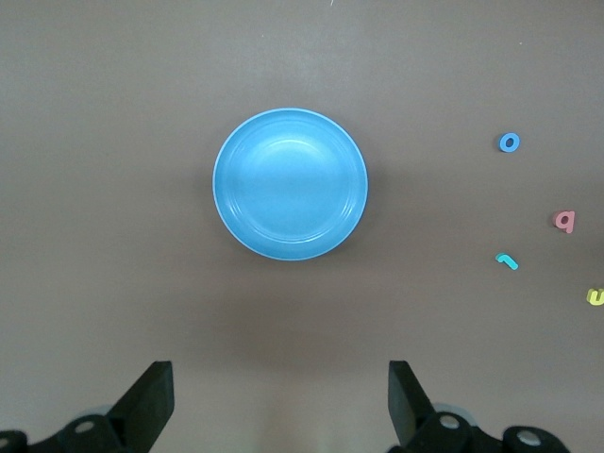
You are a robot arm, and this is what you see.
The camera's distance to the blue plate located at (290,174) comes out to 48.3 centimeters.
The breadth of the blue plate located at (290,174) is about 19.8 centimeters.
